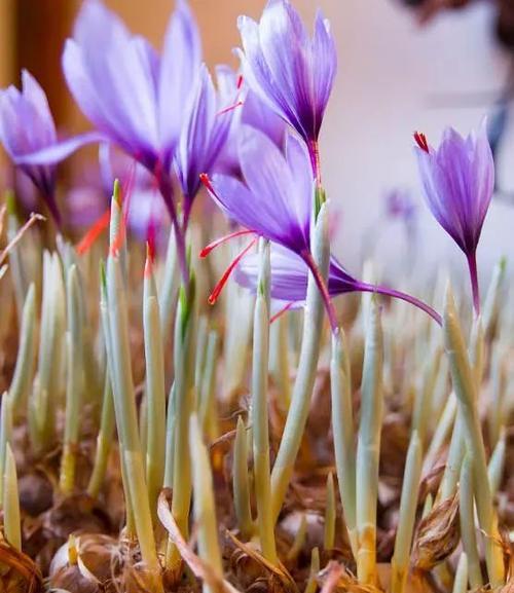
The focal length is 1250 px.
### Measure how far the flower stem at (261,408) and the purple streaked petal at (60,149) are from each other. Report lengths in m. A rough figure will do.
Roughly 0.12 metres.

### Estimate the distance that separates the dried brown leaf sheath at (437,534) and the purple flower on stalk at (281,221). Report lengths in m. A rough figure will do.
Roughly 0.12 metres.

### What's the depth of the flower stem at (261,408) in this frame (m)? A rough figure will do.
Roughly 0.43 metres.

